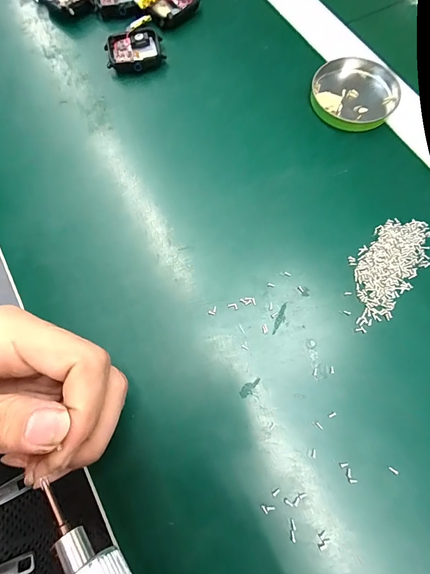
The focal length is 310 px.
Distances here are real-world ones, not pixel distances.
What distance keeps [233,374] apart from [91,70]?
0.269 metres

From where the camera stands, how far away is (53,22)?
0.279 meters

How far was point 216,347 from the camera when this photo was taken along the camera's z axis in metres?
0.191

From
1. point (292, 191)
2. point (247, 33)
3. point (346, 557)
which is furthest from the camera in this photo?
point (247, 33)

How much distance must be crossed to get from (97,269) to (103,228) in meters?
0.031

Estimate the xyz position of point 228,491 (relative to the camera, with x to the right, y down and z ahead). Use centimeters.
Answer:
(0.7, 11.1, 17.0)

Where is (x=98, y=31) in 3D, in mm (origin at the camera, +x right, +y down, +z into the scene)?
(-103, -225, 274)

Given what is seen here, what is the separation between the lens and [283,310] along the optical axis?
198 millimetres

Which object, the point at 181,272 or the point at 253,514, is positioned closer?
the point at 253,514

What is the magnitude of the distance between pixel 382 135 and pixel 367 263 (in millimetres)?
111

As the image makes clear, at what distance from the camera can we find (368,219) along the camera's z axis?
215mm

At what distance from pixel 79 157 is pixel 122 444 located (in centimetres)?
20.6

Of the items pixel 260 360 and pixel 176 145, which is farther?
pixel 176 145

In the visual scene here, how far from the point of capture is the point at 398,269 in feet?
0.665

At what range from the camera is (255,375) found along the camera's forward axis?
186mm

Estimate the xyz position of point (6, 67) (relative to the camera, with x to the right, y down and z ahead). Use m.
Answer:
(-0.178, -0.187, 0.266)

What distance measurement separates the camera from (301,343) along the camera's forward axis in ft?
0.627

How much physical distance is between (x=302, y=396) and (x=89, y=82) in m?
0.290

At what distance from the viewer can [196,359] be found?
0.621ft

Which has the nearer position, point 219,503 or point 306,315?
point 219,503

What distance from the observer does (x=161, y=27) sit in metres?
0.271

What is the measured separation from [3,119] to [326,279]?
0.280 meters

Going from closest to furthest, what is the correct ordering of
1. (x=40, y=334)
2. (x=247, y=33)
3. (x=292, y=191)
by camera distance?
(x=40, y=334)
(x=292, y=191)
(x=247, y=33)
